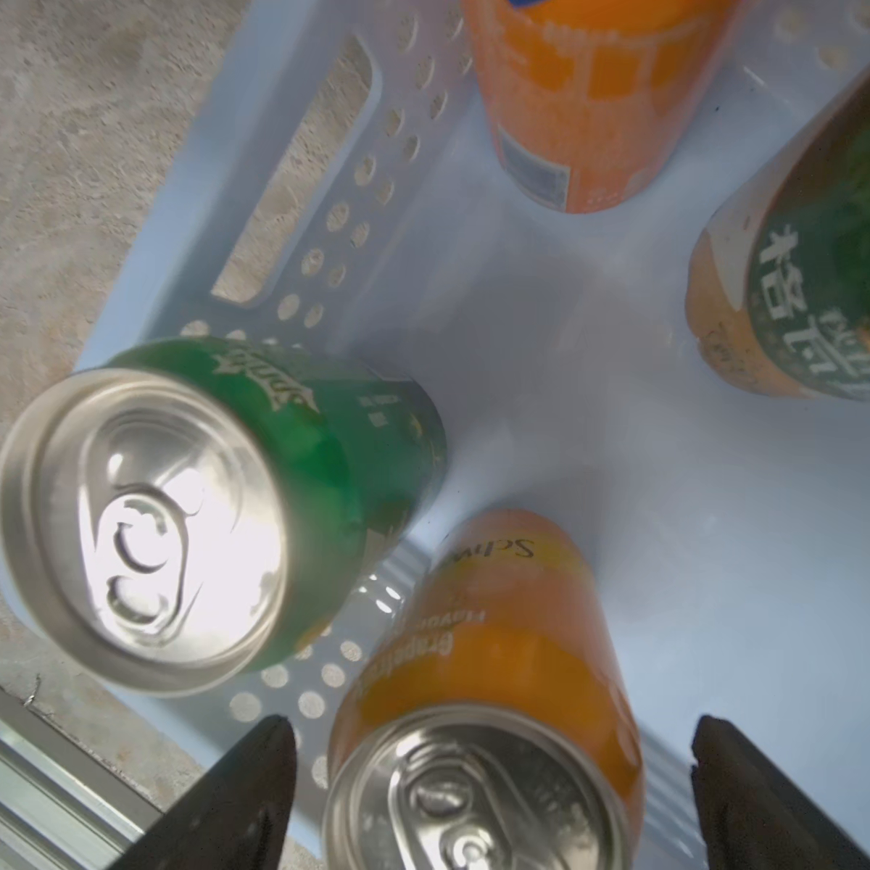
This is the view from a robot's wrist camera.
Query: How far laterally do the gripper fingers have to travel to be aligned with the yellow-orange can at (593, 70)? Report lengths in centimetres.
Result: right 1.8
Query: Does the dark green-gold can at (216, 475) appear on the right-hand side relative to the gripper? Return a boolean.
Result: False
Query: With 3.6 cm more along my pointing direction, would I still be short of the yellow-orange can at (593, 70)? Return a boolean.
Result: True
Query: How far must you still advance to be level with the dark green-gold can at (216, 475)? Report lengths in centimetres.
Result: 0.9
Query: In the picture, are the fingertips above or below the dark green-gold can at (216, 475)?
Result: Below
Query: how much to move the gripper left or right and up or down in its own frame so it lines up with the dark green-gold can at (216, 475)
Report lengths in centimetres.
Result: left 4.7, then up 4.9
